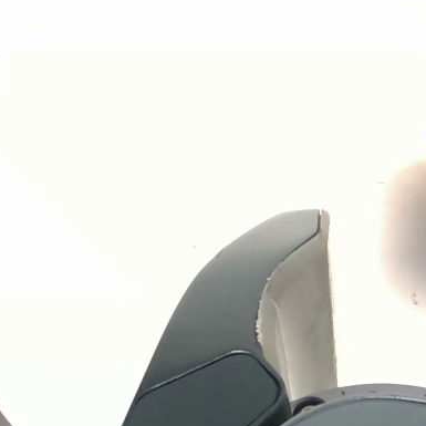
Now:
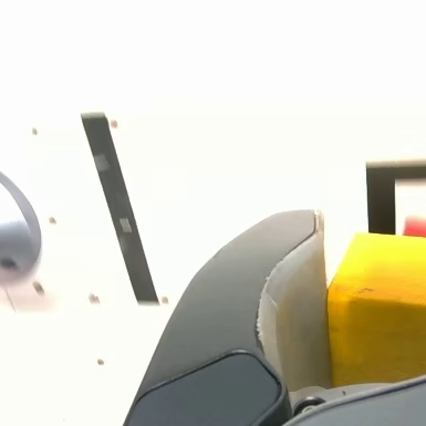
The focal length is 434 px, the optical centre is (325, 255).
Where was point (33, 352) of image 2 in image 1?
out of view
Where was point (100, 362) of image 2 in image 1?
out of view
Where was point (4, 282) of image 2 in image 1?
out of view
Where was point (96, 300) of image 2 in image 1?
out of view
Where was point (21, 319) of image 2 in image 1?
out of view
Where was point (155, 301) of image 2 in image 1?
out of view
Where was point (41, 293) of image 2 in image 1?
out of view
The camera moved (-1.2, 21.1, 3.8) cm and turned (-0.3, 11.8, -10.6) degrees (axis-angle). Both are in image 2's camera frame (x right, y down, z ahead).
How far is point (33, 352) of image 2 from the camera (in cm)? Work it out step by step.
In image 1: out of view, so can't triangulate
Depth by eye ≈ 39.7 cm
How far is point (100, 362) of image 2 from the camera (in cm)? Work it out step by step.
In image 1: out of view, so can't triangulate
Depth by eye ≈ 38.6 cm
